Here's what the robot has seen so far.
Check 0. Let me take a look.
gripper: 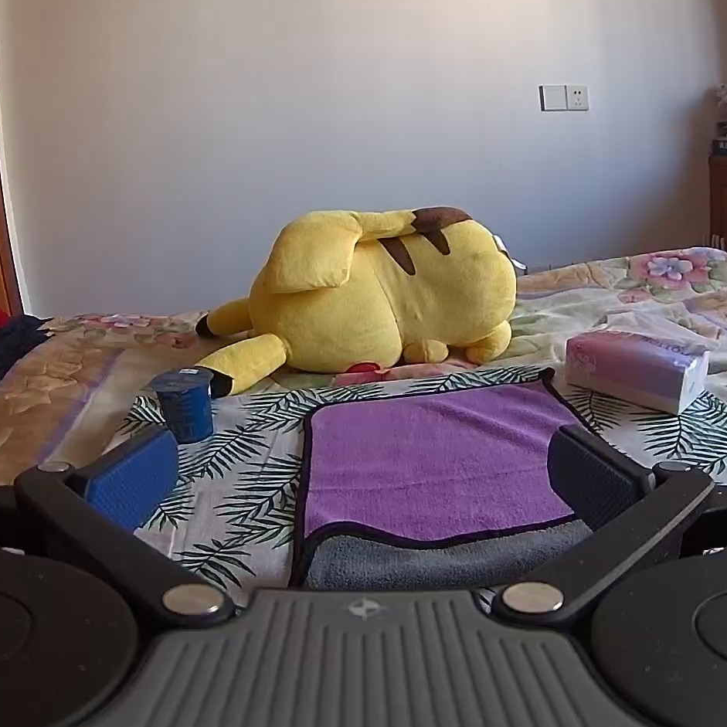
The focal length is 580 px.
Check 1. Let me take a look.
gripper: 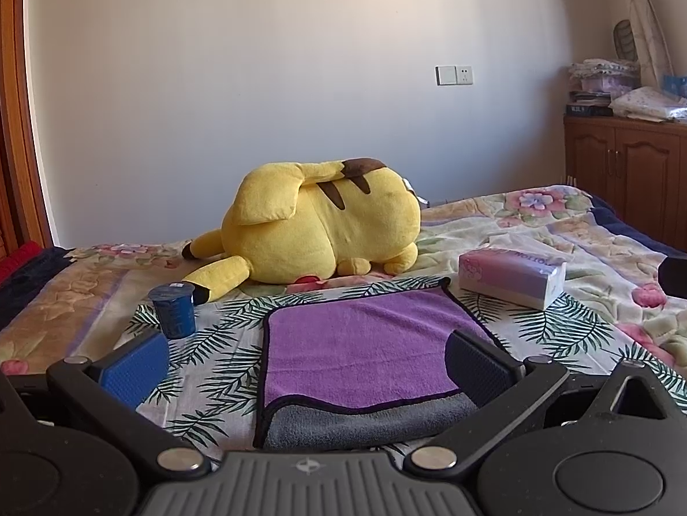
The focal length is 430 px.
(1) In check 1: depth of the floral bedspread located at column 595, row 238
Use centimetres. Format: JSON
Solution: {"estimate_cm": 80.4}
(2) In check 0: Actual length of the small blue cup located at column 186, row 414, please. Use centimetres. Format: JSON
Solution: {"estimate_cm": 7.8}
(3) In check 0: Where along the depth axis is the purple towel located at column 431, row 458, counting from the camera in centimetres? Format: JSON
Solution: {"estimate_cm": 50.1}
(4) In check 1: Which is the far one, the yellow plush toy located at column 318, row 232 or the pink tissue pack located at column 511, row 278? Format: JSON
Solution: {"estimate": "yellow plush toy"}
